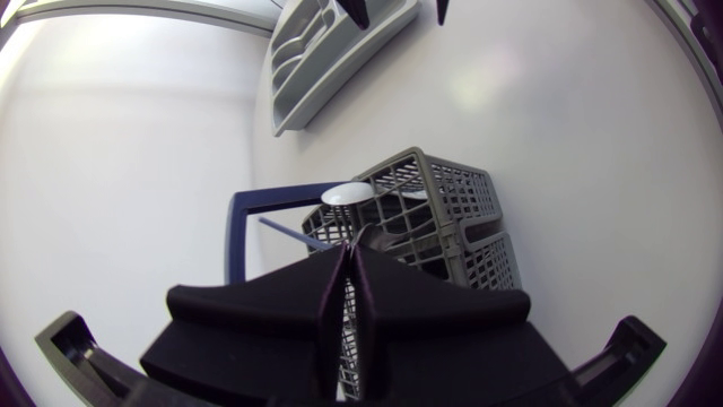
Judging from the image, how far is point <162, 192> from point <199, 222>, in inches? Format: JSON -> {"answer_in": 5.4}
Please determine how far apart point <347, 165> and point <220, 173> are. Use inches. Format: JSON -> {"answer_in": 19.4}
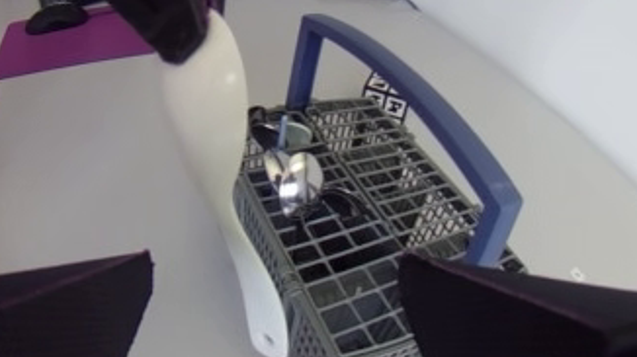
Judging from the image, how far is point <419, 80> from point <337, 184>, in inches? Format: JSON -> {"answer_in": 4.0}
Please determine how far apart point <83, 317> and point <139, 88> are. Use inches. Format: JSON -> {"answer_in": 22.2}
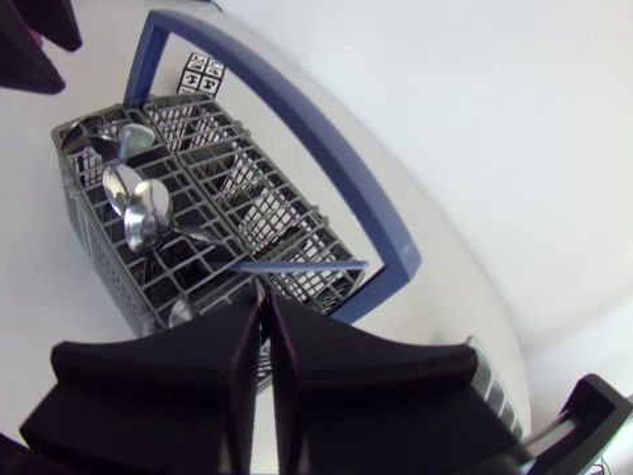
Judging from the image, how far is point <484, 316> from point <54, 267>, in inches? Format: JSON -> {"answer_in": 28.3}
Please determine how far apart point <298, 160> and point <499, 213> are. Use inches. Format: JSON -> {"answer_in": 18.4}
